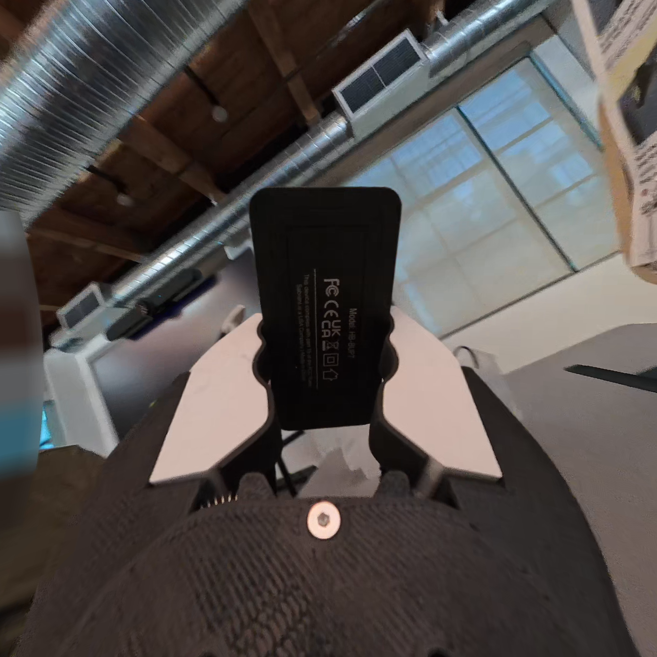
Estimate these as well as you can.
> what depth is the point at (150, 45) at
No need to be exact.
The point at (150, 45) lies at roughly 135 cm from the camera.
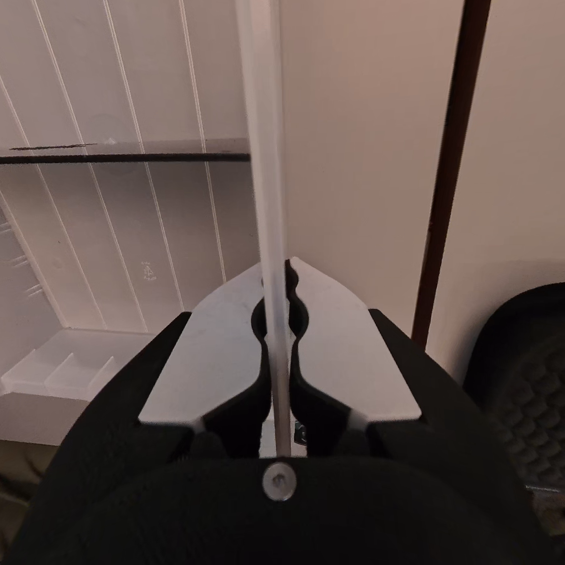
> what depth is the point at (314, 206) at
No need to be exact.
The point at (314, 206) lies at roughly 16 cm from the camera.
